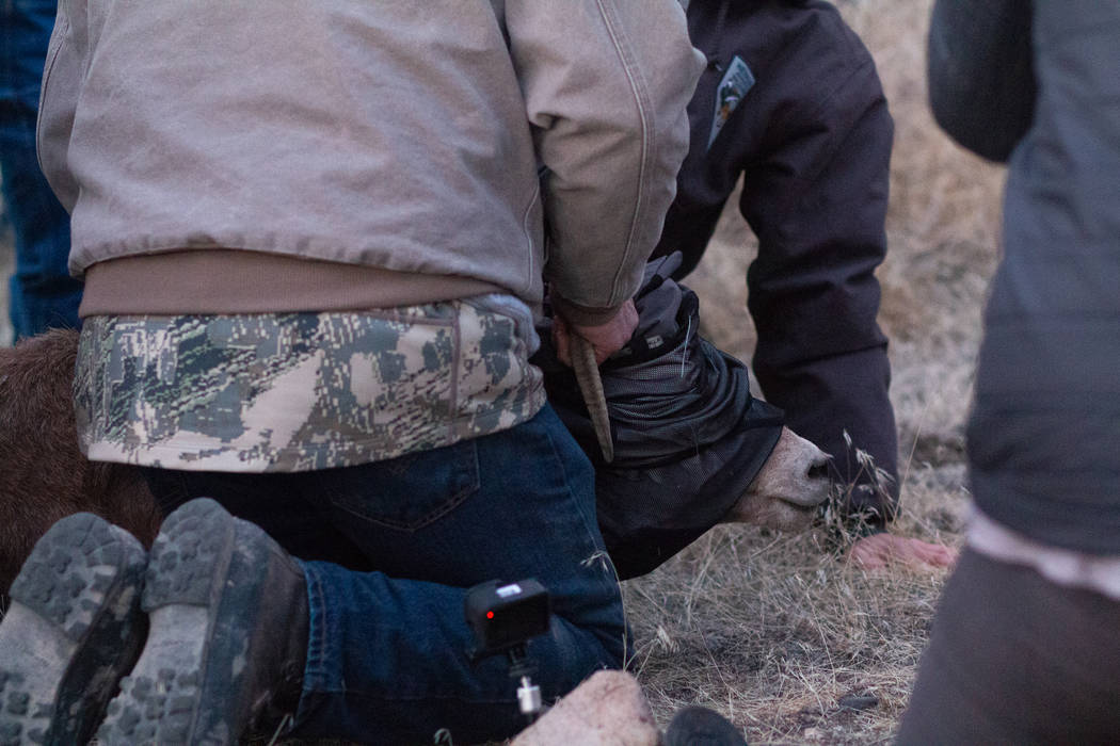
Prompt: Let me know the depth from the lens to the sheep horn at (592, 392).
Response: 236.2cm

